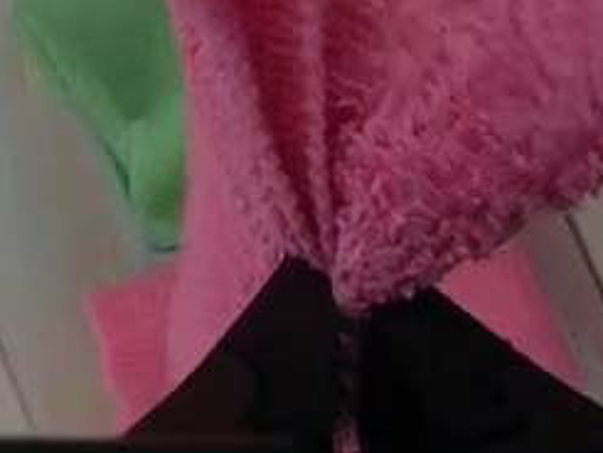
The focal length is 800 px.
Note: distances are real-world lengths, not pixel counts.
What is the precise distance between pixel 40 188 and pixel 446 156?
243 mm

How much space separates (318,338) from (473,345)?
0.048ft

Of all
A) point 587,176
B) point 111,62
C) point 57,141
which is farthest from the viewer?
point 57,141

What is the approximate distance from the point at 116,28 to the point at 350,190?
135 millimetres

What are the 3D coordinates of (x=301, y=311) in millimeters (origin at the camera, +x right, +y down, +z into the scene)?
(0, 9, 83)

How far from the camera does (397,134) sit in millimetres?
91

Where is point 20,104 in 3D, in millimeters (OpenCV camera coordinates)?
(-108, -47, 300)

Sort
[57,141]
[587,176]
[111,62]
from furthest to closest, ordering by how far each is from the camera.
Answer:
[57,141] → [111,62] → [587,176]

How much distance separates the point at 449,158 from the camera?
0.292ft

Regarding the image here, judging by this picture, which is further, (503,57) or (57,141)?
(57,141)

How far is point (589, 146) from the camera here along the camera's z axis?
0.285 feet

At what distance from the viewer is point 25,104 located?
300mm

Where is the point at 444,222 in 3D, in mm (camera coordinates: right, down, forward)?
(16, -1, 88)

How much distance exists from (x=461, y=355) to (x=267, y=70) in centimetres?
4.3

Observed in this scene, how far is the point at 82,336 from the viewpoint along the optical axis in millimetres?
304

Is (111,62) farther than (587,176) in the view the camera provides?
Yes

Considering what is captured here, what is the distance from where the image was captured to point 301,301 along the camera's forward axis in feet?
0.28

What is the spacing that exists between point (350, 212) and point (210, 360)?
0.03m

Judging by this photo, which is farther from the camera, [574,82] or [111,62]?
[111,62]

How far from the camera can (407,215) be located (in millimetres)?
89

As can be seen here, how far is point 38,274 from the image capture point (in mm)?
305

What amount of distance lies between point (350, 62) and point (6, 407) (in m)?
0.26

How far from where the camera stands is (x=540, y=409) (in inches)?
2.55
